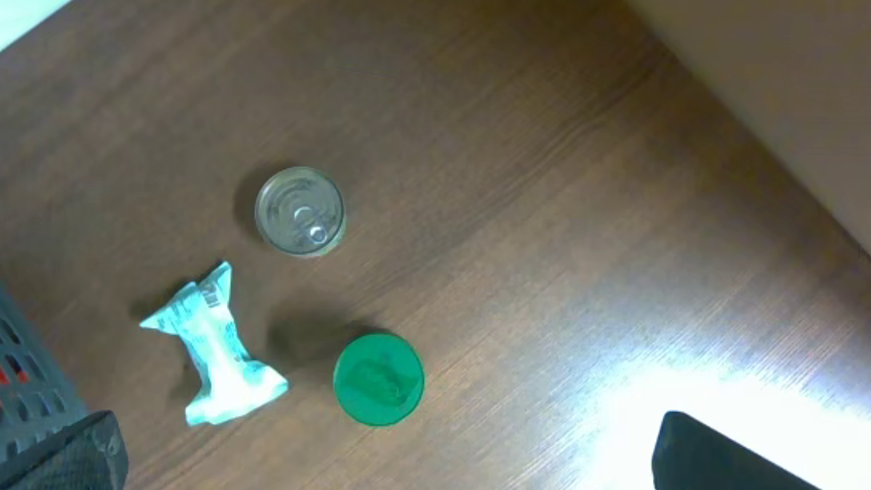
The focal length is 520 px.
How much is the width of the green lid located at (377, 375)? Around 64 mm
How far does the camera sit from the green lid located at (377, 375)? Around 371 mm
